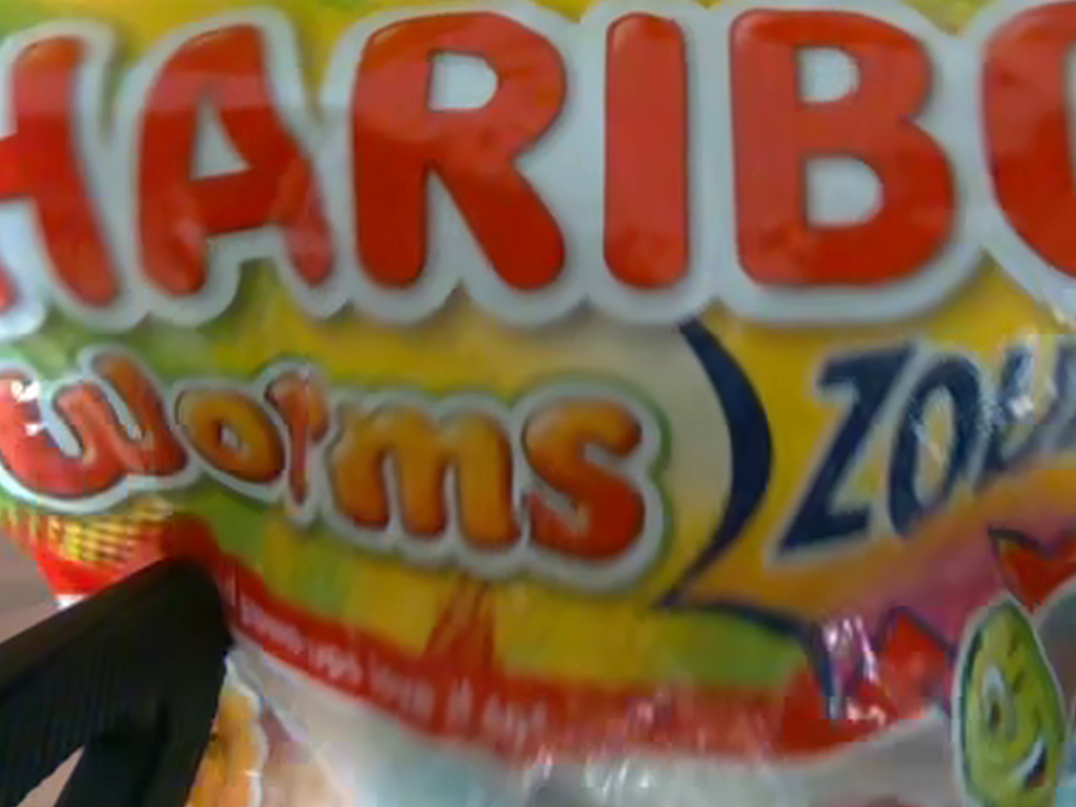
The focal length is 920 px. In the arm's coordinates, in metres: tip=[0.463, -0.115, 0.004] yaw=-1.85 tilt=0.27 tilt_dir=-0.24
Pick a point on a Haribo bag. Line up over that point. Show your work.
Haribo bag: pixel (604, 210)
Where the gripper would land: (660, 633)
Gap right in the picture ~ -0.003 m
Gap up in the picture ~ 0.045 m
Picture right, in the arm's axes = (cos(yaw), sin(yaw)) = (cos(-1.85), sin(-1.85)) = (-0.276, -0.961)
Picture up, in the arm's axes = (-sin(yaw), cos(yaw)) = (0.961, -0.276)
Move = gap right * picture right + gap up * picture up = -0.003 * (-0.276, -0.961) + 0.045 * (0.961, -0.276) = (0.044, -0.010) m
Goal = tip + move = (0.463, -0.115) + (0.044, -0.010) = (0.507, -0.125) m
Length of the move = sqrt(0.044**2 + (-0.010)**2) = 0.045 m
Lined up before the move (within 0.02 m)? 0.045 >= 0.02, so no
